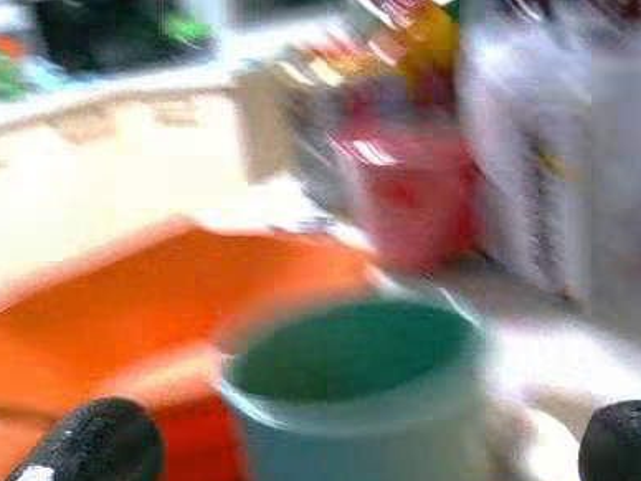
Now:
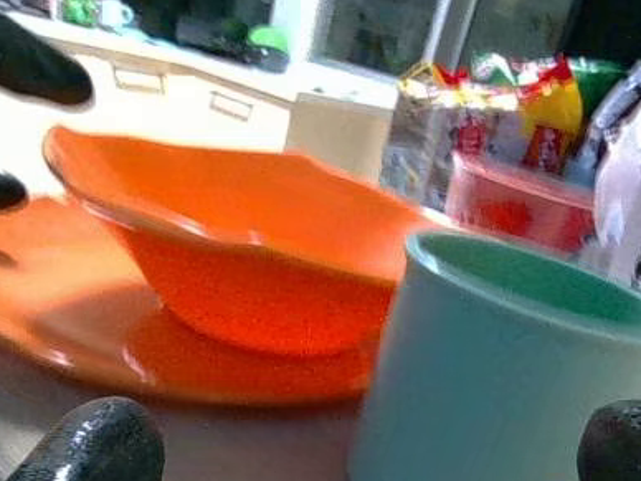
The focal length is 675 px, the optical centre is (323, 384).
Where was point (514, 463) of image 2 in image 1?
out of view
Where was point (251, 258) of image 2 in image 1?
hidden
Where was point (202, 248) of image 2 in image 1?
hidden
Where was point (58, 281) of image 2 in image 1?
[0, 455]
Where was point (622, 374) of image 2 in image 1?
[406, 448]
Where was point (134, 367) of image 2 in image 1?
out of view
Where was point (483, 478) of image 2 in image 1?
out of view
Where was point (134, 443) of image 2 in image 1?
on the gripper
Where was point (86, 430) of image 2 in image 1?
on the gripper
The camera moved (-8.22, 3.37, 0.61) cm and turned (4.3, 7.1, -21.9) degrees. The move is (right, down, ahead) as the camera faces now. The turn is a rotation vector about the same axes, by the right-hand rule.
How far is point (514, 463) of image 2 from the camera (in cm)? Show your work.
Match in image 1: out of view, so can't triangulate
Depth ≈ 17.6 cm
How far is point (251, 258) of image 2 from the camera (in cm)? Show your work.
Match in image 1: hidden, so can't triangulate
Depth ≈ 20.5 cm
